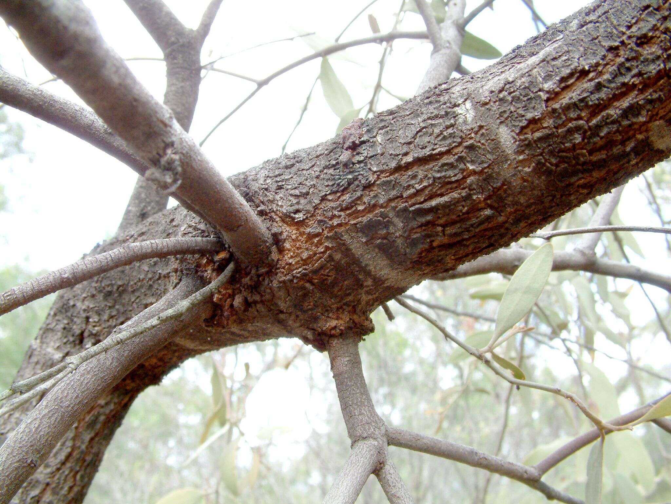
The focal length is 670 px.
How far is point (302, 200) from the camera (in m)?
0.304
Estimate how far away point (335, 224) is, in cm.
29.5
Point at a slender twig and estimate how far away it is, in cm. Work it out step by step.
Location: (507, 374)
Edge pixels: (394, 299), (626, 428)
Size in the image = √((626 - 394)² + (428 - 299)²) = 265 px
Actual size ≈ 13.5 cm
Depth = focal length × actual size / size in the image = 670 × 13.5 / 265 = 34.1 cm
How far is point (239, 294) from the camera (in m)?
0.318
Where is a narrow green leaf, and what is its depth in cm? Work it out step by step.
Location: (523, 289)
Edge pixels: (492, 341), (551, 243)
Size in the image = √((551 - 492)² + (341 - 243)²) = 114 px
Actual size ≈ 6.0 cm
Depth = focal length × actual size / size in the image = 670 × 6.0 / 114 = 35.3 cm
